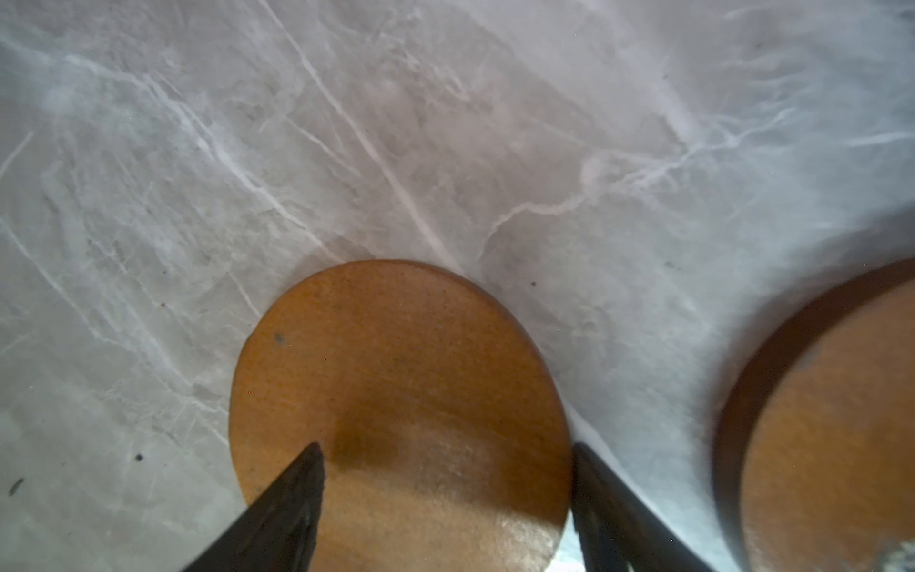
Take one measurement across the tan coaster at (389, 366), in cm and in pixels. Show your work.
True size ~ 10.4 cm
Edges: (229, 416), (564, 416)
Size in the image = 564 - 229 = 335 px
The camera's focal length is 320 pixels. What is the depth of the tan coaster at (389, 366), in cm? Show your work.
Distance from the camera = focal length * true size / size in the image = 320 * 10.4 / 335 = 9.9 cm
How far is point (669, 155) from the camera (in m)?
0.086
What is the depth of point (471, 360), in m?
0.090
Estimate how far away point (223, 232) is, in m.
0.117
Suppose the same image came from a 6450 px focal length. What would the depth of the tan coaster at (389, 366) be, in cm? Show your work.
Distance from the camera = focal length * true size / size in the image = 6450 * 10.4 / 335 = 200.2 cm
